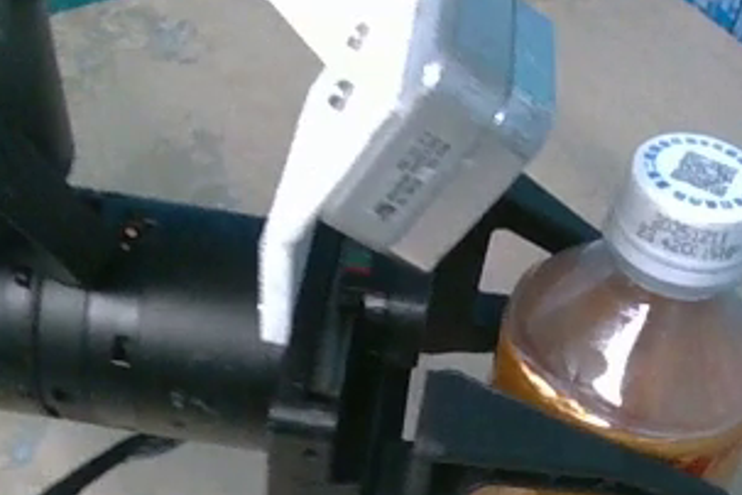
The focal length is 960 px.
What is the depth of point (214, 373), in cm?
21.0
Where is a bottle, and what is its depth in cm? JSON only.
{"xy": [633, 339], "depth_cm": 20.4}
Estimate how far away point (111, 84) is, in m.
0.593
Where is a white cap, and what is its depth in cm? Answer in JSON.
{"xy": [694, 209], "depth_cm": 18.5}
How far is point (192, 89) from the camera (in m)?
0.594
